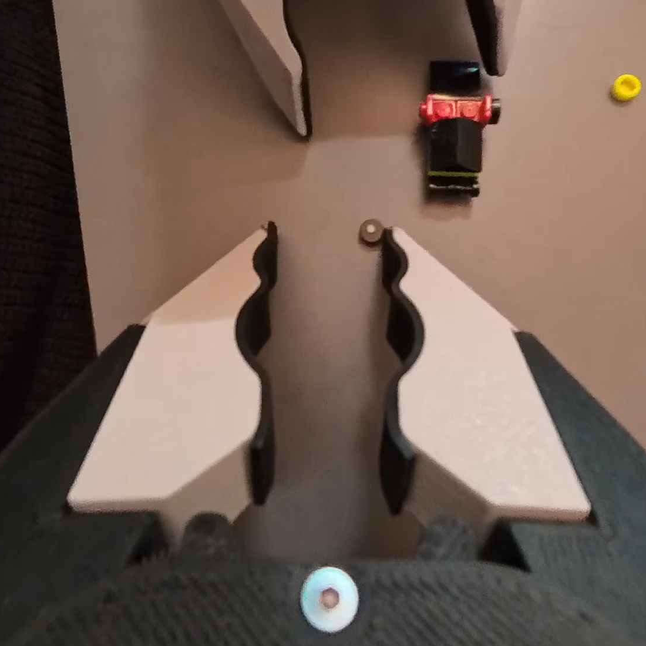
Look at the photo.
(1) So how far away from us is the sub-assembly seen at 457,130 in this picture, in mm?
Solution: Roughly 138 millimetres from the viewpoint.
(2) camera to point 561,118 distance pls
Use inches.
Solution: About 5.9 inches from the camera.
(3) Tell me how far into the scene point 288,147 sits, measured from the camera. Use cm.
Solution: 15.8 centimetres, roughly.
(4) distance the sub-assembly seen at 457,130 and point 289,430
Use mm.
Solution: The distance is about 108 millimetres.
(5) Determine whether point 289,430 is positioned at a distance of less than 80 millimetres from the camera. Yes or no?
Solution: No
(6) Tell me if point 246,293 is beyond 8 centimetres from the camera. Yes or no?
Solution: Yes
